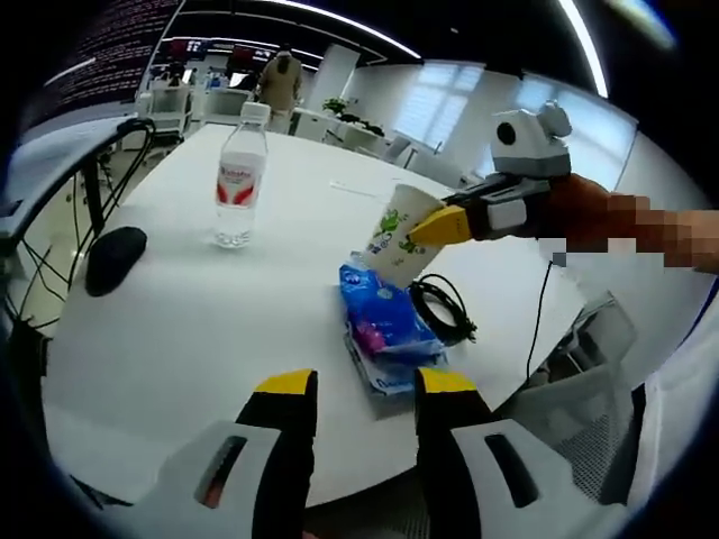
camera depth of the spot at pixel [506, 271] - 632 mm
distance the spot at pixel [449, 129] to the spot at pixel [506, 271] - 3213 mm
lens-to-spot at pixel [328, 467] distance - 128 mm
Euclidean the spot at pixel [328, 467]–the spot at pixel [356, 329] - 130 mm
